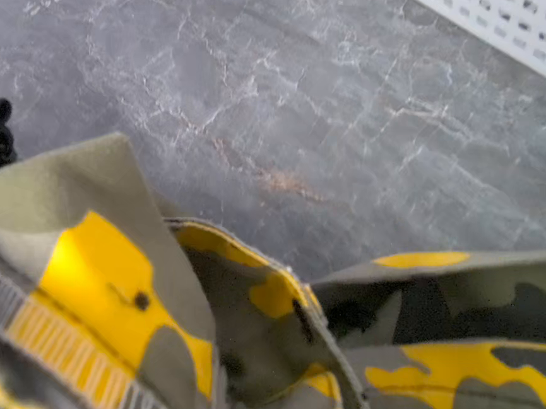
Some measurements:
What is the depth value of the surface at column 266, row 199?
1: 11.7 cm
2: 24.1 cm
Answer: 2
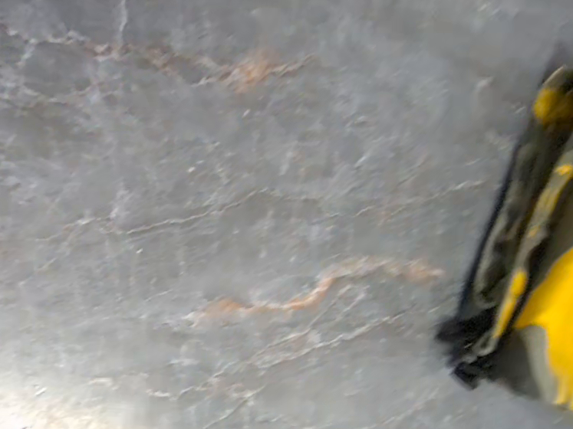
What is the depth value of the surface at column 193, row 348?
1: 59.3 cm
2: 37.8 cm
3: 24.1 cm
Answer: 3
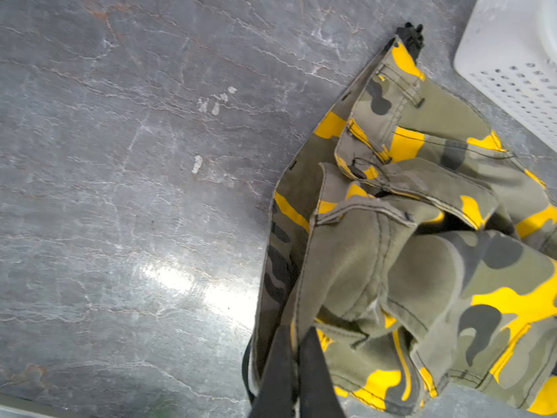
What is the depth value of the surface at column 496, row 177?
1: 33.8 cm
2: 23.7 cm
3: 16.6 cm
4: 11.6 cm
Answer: 2
